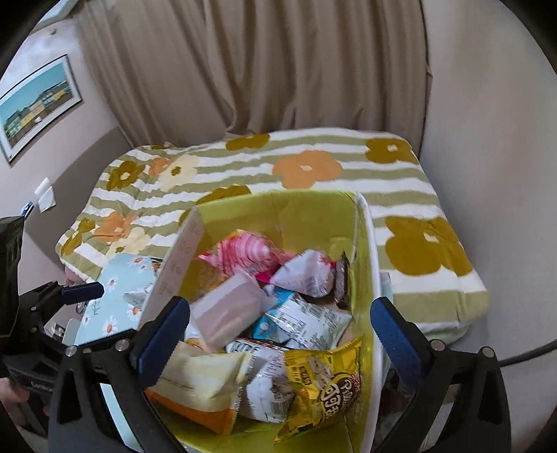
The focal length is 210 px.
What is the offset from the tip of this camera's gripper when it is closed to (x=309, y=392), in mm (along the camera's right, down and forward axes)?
(22, 82, 3)

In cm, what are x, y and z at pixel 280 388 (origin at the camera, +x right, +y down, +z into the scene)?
(0.0, 14.2, 16.6)

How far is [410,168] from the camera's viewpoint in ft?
2.337

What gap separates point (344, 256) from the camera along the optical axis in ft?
0.967

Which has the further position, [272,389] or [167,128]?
[167,128]

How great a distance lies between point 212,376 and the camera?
0.153 meters

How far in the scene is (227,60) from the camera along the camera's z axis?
825mm

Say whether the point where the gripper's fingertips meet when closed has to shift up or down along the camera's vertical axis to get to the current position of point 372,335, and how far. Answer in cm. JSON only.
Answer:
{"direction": "down", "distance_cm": 4.5}

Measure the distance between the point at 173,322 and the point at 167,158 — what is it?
151.1 centimetres

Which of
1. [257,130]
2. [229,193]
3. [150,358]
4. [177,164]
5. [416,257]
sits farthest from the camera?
[257,130]

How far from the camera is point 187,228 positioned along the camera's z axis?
29.6 cm

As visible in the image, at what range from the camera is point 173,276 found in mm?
266

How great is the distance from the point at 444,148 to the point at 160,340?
113.1 cm

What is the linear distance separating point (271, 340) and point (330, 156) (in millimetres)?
830

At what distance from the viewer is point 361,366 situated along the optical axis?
0.166 metres

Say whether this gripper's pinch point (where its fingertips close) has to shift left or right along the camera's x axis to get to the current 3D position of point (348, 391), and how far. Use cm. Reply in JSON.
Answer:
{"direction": "right", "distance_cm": 5.8}

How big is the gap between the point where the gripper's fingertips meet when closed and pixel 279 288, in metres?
0.143

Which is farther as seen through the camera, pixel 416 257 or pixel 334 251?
pixel 416 257

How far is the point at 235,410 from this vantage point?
153 mm

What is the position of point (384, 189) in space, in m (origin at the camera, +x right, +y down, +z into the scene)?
(0.371, -0.171, 0.675)

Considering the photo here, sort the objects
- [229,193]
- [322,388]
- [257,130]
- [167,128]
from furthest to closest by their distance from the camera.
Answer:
1. [167,128]
2. [257,130]
3. [229,193]
4. [322,388]

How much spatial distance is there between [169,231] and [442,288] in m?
0.888

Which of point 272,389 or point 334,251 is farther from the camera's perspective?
point 334,251

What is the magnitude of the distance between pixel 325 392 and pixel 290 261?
0.536 ft

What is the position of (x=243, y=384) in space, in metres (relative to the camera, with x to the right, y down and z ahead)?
(-0.036, 0.143, 0.172)

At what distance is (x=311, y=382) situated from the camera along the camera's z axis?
0.137 m

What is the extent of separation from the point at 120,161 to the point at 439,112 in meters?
1.959
